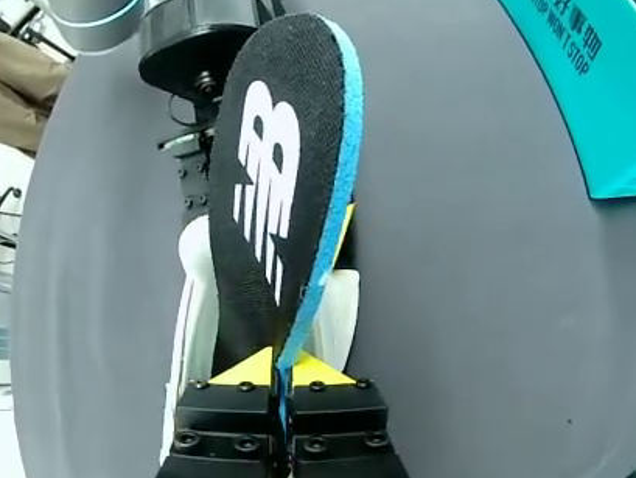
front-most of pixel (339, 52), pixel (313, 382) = pixel (339, 52)
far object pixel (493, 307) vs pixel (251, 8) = pixel (493, 307)
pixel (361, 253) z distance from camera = 22.5 centimetres
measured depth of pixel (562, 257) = 19.2 centimetres
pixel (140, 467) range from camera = 21.2 centimetres
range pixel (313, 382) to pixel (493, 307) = 16.1 centimetres
